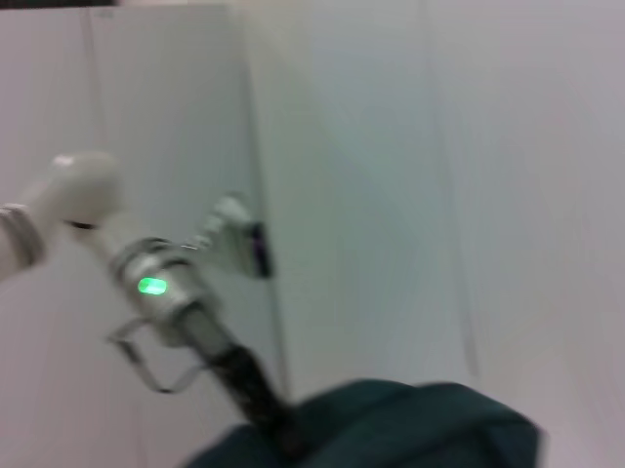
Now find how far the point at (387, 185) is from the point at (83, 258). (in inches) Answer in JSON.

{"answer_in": 31.1}

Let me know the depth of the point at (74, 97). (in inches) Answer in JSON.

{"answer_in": 52.4}

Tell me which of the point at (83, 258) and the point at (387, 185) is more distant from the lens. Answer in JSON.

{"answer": "point at (83, 258)"}

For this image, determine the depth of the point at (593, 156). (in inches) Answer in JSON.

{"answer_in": 21.4}

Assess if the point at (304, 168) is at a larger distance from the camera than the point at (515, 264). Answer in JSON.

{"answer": true}

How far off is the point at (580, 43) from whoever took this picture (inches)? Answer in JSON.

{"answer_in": 21.2}

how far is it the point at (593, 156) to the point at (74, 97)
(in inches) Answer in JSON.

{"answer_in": 45.0}

